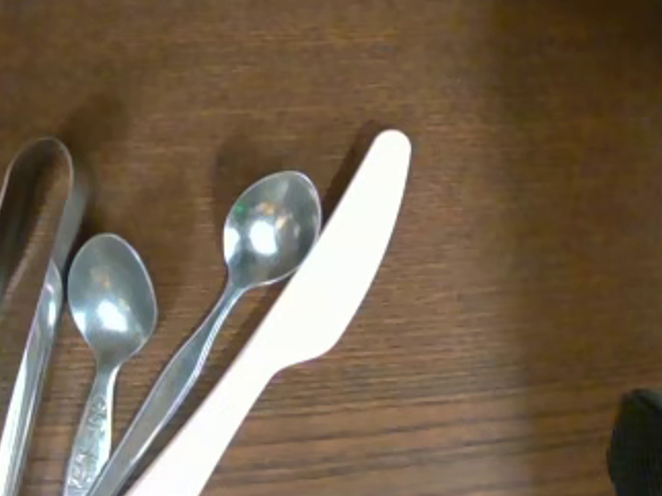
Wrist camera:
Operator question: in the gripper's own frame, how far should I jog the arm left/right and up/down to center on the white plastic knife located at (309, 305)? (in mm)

4 mm to the right; 51 mm down

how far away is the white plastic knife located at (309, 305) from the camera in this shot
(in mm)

208 mm

